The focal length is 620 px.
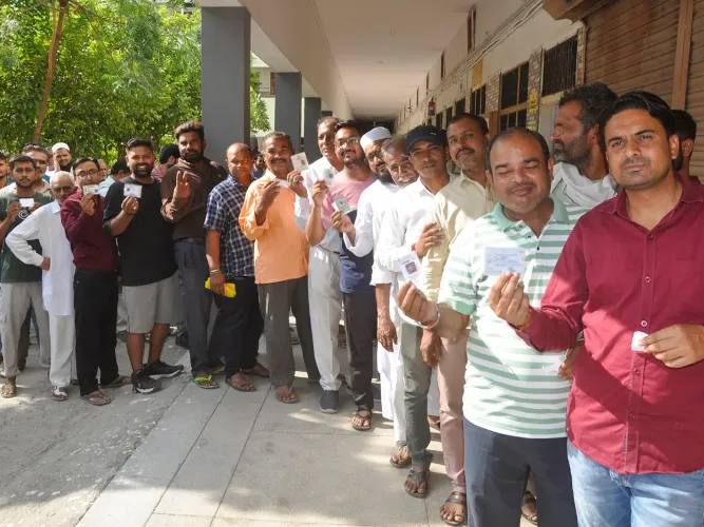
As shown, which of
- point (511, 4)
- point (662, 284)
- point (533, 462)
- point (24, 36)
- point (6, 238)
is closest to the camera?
point (662, 284)

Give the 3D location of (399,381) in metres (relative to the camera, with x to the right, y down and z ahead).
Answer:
(0.28, 0.70, 3.70)

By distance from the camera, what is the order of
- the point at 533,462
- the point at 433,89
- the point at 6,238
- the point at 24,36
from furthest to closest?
the point at 433,89 > the point at 24,36 > the point at 6,238 > the point at 533,462

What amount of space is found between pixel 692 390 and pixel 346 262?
2774mm

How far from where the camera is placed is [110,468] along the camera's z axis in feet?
12.2

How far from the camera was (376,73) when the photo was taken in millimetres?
21008

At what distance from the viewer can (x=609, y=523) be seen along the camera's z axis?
1.88 meters

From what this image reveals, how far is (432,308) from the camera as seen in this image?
2.14m

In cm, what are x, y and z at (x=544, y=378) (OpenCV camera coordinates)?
(65, 39, 212)

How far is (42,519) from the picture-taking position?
126 inches

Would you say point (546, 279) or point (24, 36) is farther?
point (24, 36)

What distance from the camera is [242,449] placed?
3.93 metres

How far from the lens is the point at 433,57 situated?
17.7 m

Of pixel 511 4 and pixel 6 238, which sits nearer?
pixel 6 238

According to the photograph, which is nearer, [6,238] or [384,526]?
[384,526]

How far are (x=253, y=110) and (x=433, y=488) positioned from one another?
22.8 meters

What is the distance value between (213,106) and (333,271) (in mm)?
2914

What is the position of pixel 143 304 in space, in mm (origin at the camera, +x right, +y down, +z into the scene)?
(-1635, 318, 4856)

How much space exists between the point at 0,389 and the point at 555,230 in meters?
4.79

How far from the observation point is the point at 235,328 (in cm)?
498

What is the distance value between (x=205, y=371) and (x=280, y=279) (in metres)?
1.09

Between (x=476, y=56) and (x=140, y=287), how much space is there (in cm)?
868

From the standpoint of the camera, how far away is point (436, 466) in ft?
12.2
